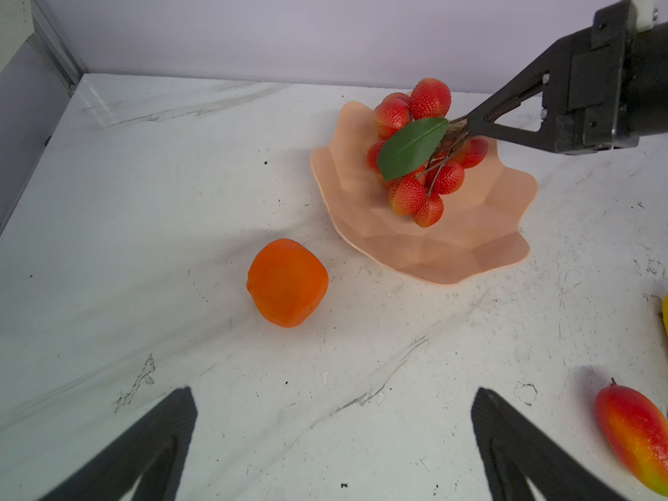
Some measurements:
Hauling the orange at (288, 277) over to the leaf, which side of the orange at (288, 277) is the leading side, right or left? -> right
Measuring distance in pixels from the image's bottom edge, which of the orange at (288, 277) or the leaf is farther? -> the leaf
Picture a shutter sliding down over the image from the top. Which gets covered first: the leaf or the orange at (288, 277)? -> the leaf
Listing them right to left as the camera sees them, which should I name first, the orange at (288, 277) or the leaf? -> the leaf
